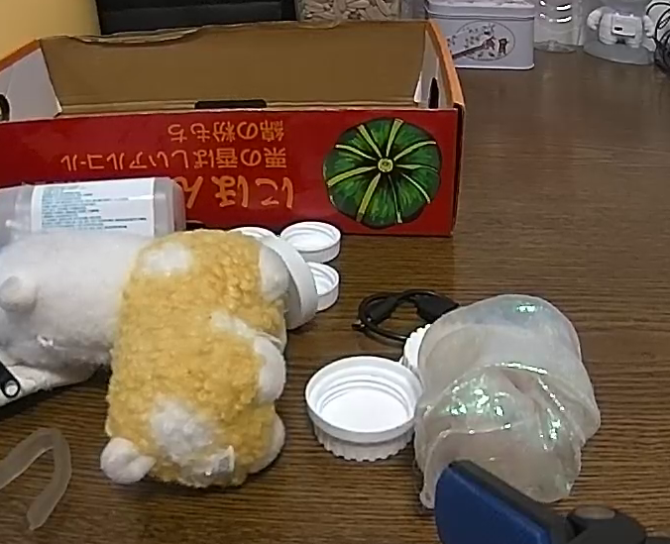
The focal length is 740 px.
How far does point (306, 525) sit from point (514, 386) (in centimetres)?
7.9

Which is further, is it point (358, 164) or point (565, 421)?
point (358, 164)

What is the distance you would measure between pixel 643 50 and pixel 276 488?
70.3cm

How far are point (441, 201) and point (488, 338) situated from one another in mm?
170

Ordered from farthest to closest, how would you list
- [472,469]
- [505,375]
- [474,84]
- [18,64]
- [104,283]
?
[474,84] > [18,64] > [104,283] > [505,375] > [472,469]

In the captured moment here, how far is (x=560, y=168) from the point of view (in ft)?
1.547

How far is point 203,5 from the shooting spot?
0.701 metres

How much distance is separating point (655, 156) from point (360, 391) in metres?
0.350

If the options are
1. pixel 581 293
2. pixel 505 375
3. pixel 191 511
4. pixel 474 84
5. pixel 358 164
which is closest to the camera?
pixel 505 375

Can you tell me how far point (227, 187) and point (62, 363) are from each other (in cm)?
14.7

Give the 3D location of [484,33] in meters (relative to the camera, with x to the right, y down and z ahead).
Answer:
(0.149, -0.226, 0.674)

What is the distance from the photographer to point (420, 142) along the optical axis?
1.178 ft

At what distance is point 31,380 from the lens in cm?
26.3

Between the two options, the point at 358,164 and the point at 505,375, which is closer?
the point at 505,375

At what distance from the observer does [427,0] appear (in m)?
0.694

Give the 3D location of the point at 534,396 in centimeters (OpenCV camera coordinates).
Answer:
(5.8, 3.5, 20.3)

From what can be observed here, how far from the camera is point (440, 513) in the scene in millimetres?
134

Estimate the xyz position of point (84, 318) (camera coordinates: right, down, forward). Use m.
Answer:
(-0.089, 0.017, 0.253)

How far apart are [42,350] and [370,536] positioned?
13.7 centimetres

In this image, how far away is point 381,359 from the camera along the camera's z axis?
0.274 m

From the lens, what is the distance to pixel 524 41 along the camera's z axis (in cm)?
67.8

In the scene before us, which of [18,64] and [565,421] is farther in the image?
[18,64]

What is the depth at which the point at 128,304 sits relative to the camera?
246 millimetres
